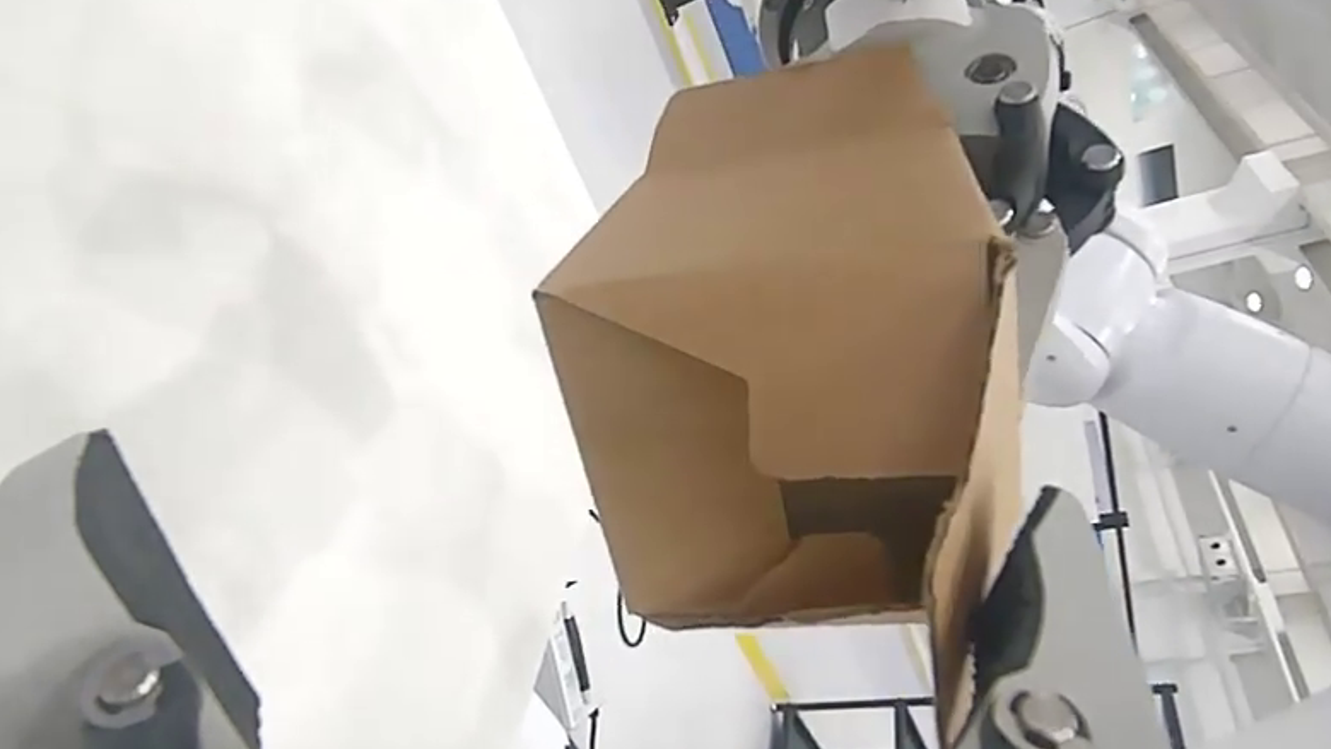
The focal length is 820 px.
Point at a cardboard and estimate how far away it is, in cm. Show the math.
Position in the image: (785, 330)
Edge pixels: (582, 459), (1019, 359)
Span in the image = sqrt((1019 - 582)^2 + (459 - 359)^2) = 448 px
Actual span: about 7.9 cm
Depth = focal length * actual span / span in the image = 820 * 7.9 / 448 = 14.5 cm
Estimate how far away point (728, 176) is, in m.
0.170
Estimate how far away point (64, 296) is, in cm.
28.9
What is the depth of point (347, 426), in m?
0.409
